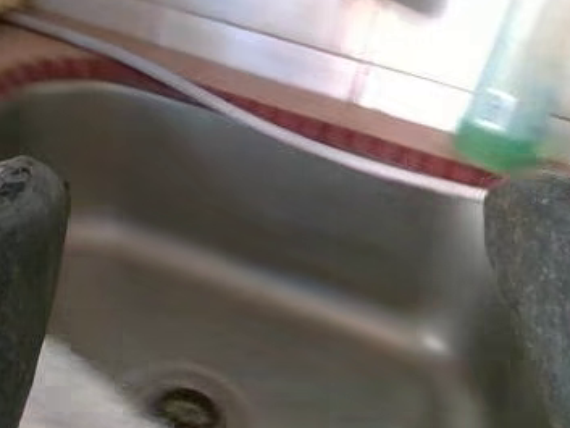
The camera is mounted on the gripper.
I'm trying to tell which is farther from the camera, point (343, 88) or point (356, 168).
point (343, 88)

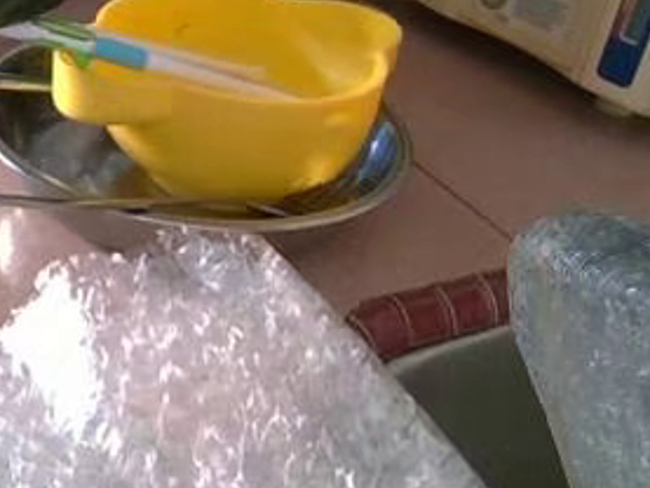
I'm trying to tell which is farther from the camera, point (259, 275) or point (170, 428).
point (259, 275)

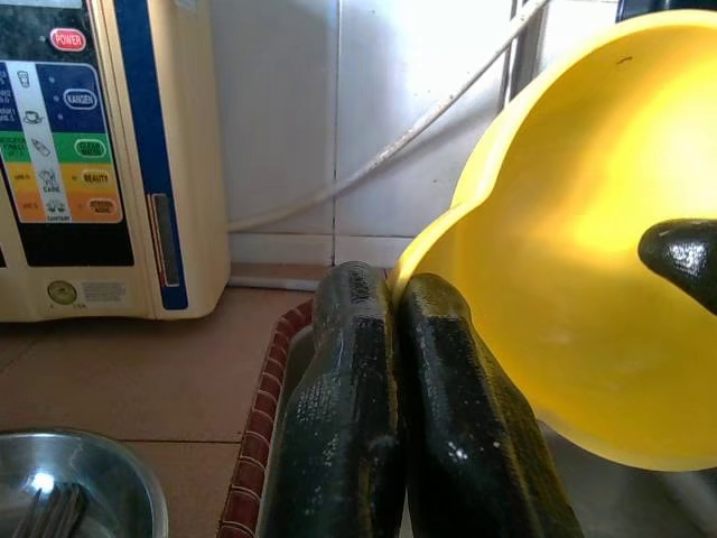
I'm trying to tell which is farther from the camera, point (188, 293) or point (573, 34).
point (573, 34)

